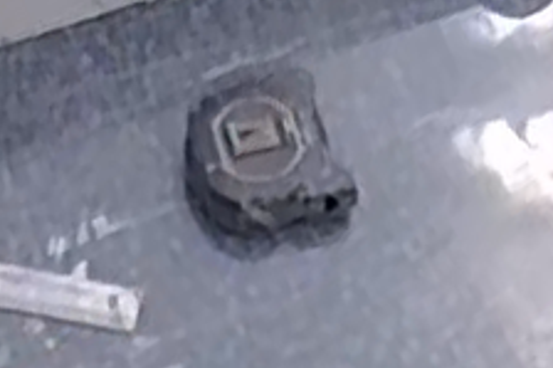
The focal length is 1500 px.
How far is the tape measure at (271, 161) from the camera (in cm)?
83.7
